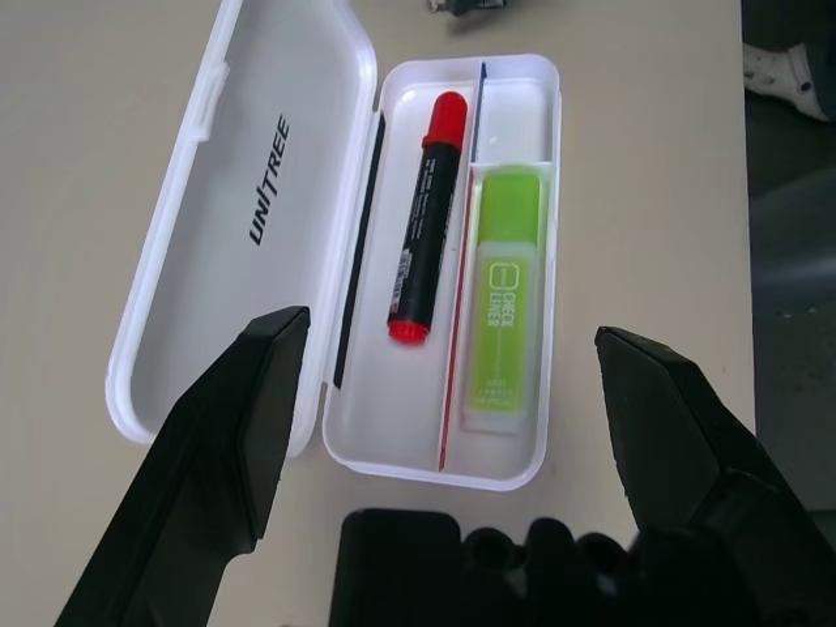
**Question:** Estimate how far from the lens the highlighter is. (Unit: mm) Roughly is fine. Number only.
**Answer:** 209

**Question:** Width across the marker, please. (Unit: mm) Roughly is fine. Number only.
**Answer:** 17

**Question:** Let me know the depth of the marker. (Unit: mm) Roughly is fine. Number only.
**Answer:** 226

